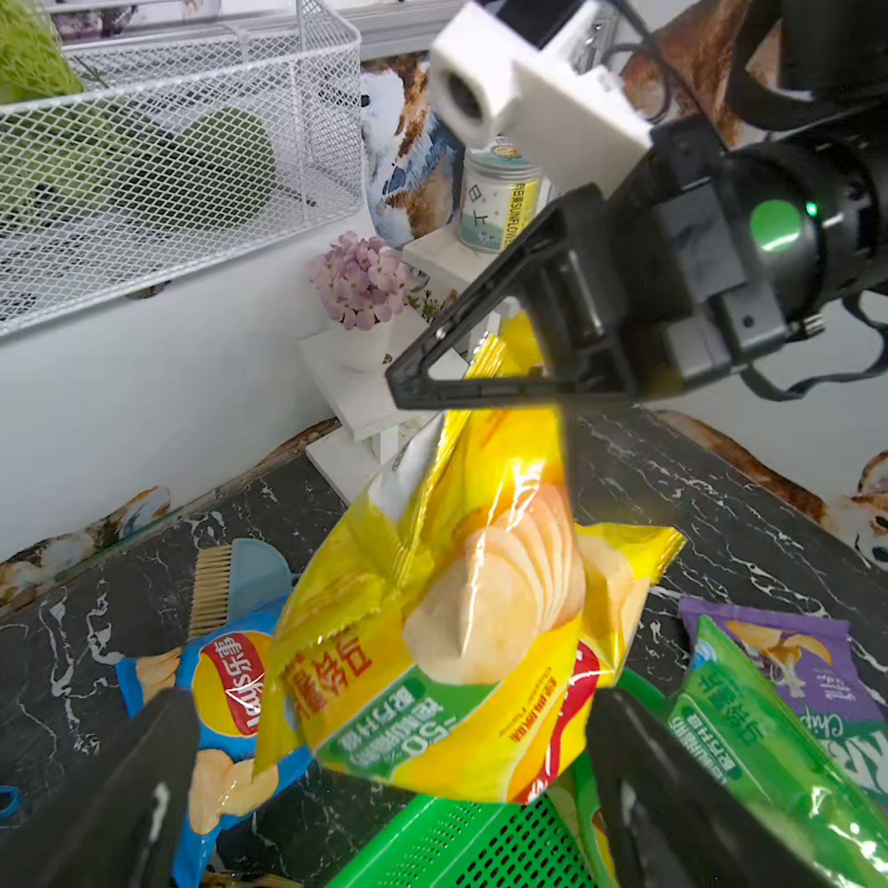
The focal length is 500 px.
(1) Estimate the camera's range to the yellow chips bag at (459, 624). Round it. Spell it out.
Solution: Eighteen centimetres
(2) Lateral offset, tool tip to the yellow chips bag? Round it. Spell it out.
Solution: Right: two centimetres
